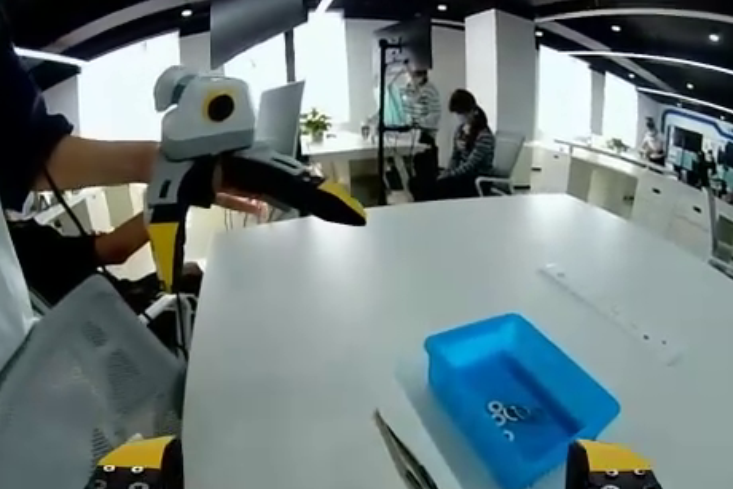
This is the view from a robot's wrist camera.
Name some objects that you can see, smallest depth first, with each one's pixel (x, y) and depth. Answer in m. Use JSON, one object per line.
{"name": "computer monitor", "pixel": [278, 118], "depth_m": 0.864}
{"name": "computer monitor", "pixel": [410, 40], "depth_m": 1.522}
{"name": "gray mesh chair", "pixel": [509, 145], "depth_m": 2.098}
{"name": "white office desk", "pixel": [335, 153], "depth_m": 2.139}
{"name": "white office desk", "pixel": [599, 177], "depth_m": 2.629}
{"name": "green potted plant", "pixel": [314, 123], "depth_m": 2.891}

